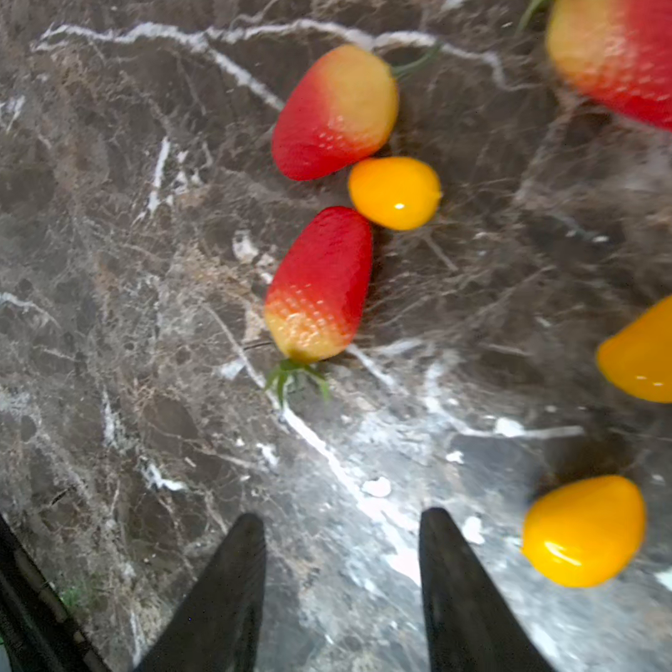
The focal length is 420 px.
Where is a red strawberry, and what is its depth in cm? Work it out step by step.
Location: (337, 117)
Endpoints: (291, 93), (382, 145)
Span in the image = √((382 - 291)² + (145 - 93)²) = 105 px
True span ≈ 4.1 cm
Distance = focal length × true span / span in the image = 420 × 4.1 / 105 = 16.4 cm
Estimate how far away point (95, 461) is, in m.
0.25
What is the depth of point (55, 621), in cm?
25.9
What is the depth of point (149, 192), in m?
0.24
